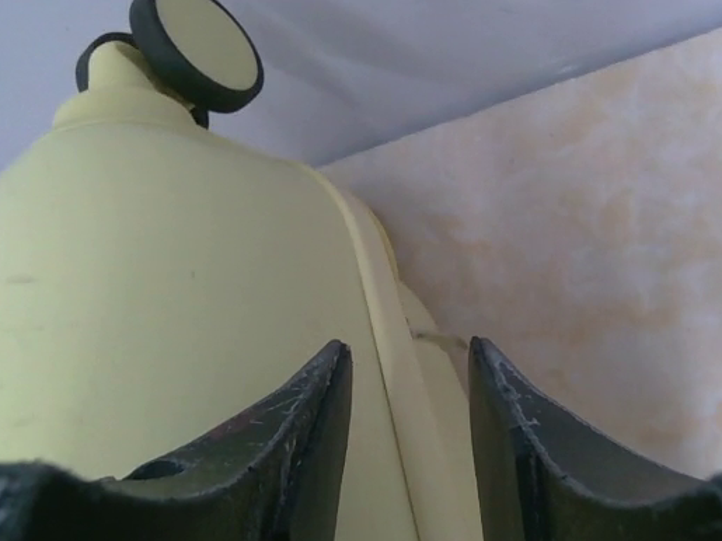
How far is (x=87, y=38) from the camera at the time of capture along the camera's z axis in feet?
1.00

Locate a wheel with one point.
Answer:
(198, 42)

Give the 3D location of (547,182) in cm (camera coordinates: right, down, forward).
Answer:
(9.7, -4.6, 30.7)

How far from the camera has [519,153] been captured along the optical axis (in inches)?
12.60

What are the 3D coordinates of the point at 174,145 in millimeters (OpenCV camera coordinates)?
(-62, -42, 209)

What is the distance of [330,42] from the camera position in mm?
299

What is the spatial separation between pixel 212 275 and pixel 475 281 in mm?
173

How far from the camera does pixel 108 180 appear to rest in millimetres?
192

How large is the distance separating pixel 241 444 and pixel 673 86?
276 mm

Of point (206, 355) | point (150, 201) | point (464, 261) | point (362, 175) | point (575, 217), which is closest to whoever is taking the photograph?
point (206, 355)

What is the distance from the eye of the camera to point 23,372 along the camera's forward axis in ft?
0.51

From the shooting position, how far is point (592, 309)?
0.920 ft

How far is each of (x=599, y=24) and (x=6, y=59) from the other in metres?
0.30

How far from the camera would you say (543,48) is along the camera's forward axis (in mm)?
296

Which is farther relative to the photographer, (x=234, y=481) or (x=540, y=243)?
(x=540, y=243)

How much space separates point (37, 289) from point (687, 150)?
0.860ft

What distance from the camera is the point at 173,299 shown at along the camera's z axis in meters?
0.18

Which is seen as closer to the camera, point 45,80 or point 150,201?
point 150,201
